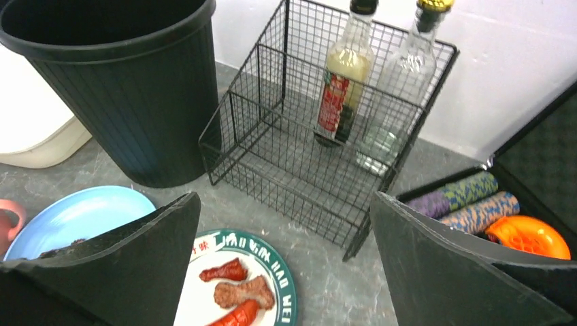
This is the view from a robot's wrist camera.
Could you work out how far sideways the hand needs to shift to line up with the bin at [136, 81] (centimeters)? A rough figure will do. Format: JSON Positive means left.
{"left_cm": 16}

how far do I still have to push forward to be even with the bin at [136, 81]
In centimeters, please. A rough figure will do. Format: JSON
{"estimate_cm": 19}

